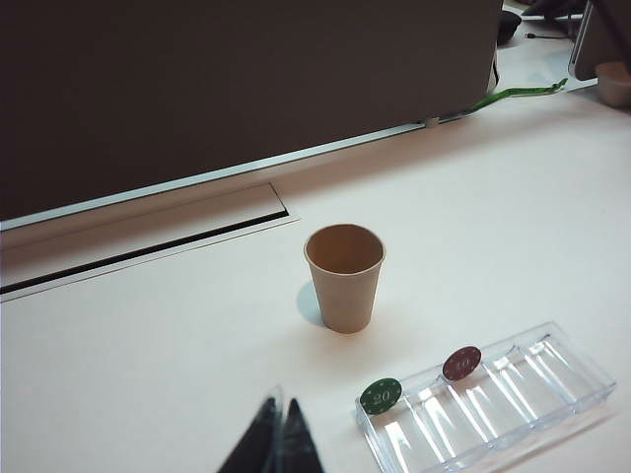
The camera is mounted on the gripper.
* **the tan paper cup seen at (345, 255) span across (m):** 0.07
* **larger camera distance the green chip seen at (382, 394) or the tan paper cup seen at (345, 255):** tan paper cup
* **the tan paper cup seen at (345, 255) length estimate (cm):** 11
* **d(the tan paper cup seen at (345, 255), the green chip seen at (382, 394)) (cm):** 14
